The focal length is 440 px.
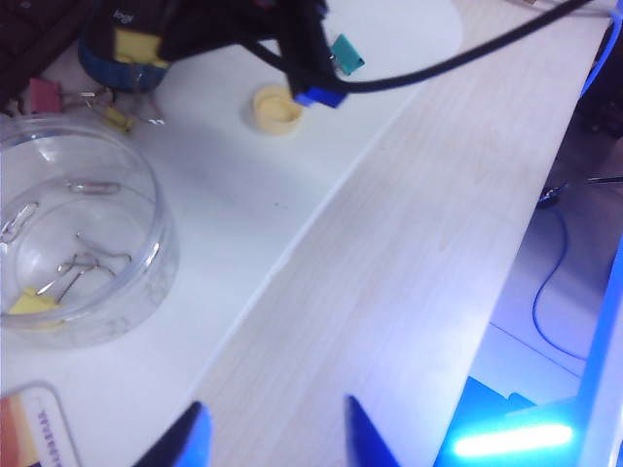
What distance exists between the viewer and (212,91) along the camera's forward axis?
0.306 meters

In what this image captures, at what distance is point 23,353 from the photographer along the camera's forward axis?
8.95 inches

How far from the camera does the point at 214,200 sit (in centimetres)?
27.7

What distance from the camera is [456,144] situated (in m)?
0.401

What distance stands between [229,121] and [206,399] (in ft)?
0.606

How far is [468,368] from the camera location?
0.328 m

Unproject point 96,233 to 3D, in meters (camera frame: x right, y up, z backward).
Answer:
(-0.128, 0.001, -0.256)

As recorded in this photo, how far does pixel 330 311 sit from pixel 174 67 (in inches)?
8.06

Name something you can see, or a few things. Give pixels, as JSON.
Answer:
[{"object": "box", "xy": [147, 282]}]

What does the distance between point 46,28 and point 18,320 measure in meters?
0.199

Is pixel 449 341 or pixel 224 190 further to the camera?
pixel 449 341

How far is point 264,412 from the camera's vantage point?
0.291m

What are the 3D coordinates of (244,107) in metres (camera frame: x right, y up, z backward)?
(-0.052, 0.088, -0.306)

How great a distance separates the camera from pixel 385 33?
0.356 m

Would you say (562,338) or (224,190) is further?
(562,338)

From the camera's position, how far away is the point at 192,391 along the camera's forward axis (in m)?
0.236

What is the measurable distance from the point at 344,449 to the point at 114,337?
0.162 m
